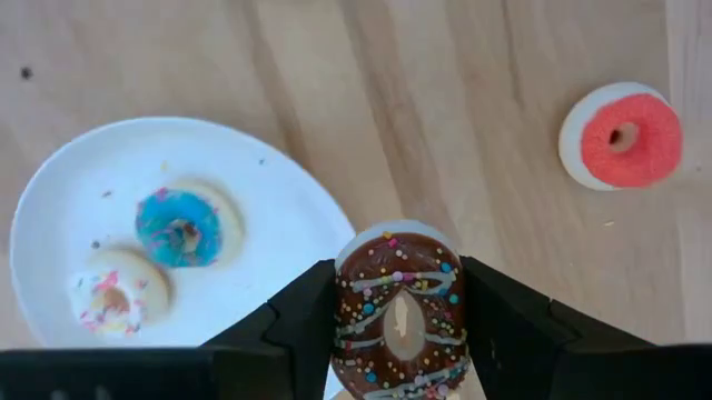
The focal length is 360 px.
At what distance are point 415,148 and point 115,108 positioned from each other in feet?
0.515

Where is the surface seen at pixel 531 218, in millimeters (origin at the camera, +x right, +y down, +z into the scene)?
(95, 8, 197)

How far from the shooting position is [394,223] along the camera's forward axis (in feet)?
0.305

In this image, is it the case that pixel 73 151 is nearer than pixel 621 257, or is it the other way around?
pixel 73 151

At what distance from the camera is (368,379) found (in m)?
0.090

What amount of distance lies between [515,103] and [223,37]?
0.480ft

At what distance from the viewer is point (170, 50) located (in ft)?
0.574

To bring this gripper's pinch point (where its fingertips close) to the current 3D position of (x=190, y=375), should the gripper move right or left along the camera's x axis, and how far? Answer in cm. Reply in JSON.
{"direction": "left", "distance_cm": 2.6}

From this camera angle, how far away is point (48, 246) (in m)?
0.198

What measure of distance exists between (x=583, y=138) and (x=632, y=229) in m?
0.074

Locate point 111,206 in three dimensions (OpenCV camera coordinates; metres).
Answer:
(-0.138, 0.001, 0.199)

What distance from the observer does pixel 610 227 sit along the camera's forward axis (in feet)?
0.646

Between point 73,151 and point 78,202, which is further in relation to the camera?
point 78,202

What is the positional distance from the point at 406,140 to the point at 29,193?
0.625 feet

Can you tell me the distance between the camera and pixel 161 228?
180 mm

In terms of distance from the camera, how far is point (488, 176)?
0.190 metres

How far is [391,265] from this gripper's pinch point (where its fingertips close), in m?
0.023

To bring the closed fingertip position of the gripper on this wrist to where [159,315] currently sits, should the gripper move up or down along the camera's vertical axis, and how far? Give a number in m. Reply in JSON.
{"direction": "down", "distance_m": 0.045}

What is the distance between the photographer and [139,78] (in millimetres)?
180

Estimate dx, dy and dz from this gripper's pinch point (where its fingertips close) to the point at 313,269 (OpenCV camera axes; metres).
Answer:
(-0.022, -0.002, -0.014)

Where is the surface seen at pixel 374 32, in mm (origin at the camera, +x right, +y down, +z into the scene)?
(7, -81, 170)

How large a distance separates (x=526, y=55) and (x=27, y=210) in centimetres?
26.0

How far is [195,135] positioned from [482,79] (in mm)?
142

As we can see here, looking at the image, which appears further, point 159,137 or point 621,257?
point 621,257

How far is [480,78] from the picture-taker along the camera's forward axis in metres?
0.175
